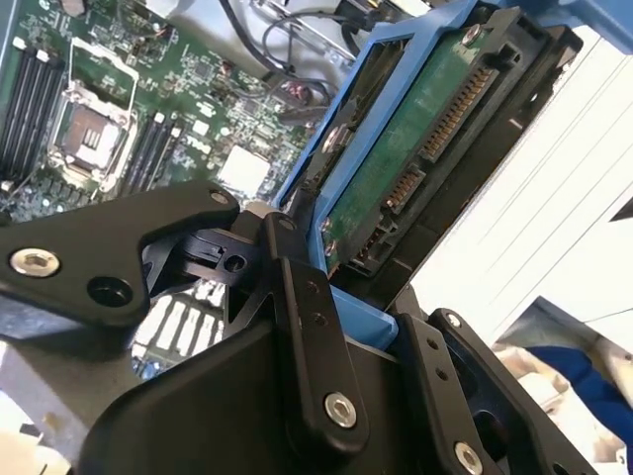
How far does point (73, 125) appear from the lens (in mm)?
418

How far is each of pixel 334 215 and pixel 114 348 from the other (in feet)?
0.270

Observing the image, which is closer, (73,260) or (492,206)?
(73,260)

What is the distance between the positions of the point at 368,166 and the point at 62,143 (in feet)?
1.403

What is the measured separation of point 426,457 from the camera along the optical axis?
2.85 inches

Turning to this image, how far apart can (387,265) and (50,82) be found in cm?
44.2

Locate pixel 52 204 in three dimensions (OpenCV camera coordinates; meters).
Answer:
(-0.307, -0.037, 0.455)

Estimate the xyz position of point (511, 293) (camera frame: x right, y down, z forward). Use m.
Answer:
(0.301, 0.088, 0.596)

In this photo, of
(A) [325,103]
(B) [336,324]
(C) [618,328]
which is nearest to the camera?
(B) [336,324]

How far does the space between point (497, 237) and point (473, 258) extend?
0.044 m

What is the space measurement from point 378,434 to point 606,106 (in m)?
0.549

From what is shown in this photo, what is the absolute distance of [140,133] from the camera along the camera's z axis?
1.394 ft

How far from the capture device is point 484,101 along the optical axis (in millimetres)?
100

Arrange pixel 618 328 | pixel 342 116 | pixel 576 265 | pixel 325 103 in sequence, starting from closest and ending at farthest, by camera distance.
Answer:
pixel 342 116 < pixel 325 103 < pixel 576 265 < pixel 618 328

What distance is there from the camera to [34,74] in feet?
1.295

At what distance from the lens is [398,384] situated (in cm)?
9.2

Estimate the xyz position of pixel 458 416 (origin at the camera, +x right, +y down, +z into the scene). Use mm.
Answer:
(30, 37, 80)

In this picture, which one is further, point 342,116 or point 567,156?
point 567,156

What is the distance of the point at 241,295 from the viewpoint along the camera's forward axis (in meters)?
0.114

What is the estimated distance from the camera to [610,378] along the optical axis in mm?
1003

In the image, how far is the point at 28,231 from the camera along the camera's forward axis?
2.73 inches

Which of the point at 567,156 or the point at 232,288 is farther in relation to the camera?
the point at 567,156

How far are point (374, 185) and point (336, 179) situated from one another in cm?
2.3
